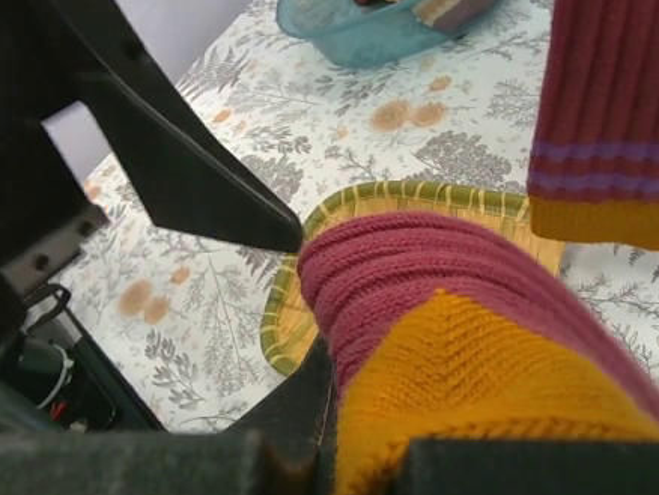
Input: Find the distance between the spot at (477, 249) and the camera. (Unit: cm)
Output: 10.9 cm
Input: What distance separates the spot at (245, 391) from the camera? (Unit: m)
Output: 0.455 m
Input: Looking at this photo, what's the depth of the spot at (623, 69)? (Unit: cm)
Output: 20.9 cm
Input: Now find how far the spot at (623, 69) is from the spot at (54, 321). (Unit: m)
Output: 0.583 m
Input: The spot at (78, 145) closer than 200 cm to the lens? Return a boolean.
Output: true
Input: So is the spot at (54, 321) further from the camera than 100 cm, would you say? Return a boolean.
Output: false
